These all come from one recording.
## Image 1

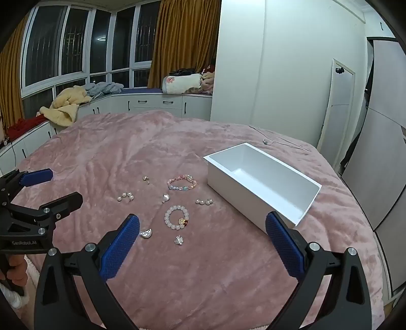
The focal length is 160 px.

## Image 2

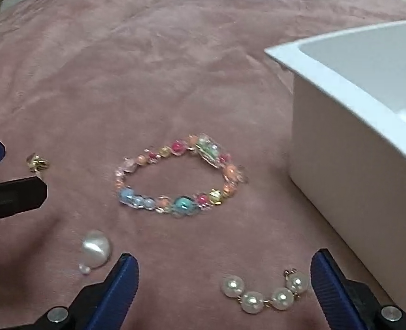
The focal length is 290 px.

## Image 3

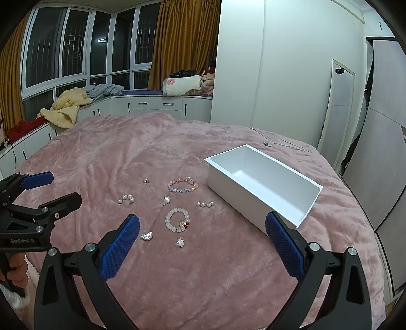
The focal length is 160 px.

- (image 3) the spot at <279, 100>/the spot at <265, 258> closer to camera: The spot at <265, 258>
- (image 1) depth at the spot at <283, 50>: 95.9 cm
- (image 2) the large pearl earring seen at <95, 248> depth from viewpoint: 15.9 cm
